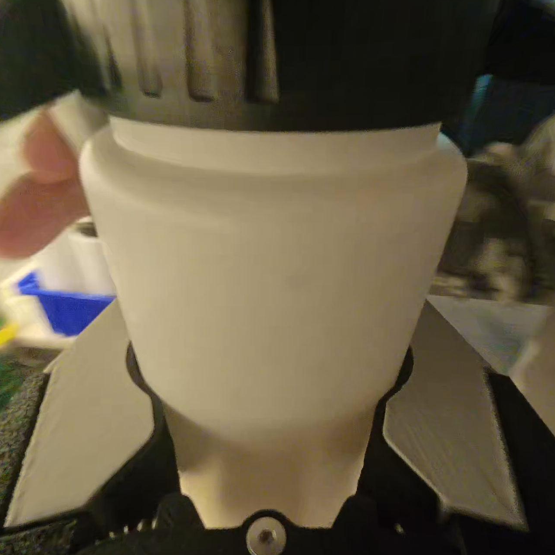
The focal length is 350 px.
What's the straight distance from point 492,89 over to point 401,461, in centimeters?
~284.0 cm.
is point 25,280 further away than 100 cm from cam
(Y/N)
N.
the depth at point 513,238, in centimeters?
~25.3 cm.
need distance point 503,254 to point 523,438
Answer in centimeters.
~23.8 cm.
